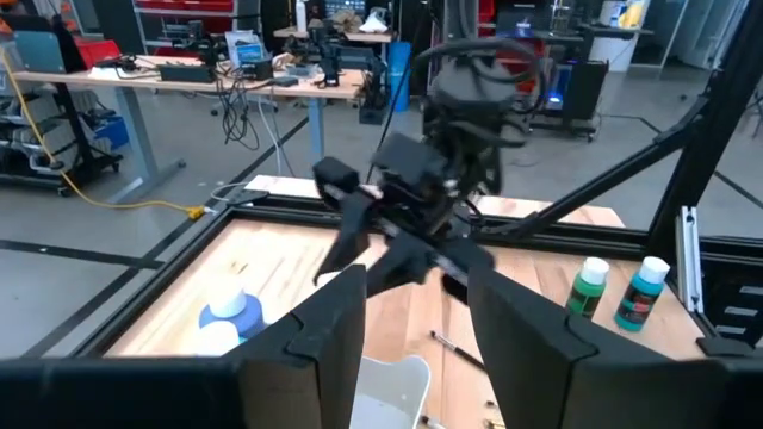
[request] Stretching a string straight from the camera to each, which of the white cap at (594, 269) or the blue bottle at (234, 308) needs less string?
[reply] The blue bottle
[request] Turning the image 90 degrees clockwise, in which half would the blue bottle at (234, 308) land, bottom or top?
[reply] Top
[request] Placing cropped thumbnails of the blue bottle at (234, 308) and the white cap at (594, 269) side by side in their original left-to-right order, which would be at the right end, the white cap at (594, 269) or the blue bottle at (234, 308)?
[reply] The white cap
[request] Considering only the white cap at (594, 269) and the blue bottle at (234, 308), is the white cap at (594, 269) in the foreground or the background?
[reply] The background
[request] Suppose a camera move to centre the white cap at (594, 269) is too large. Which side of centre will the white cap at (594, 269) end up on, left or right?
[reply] Left
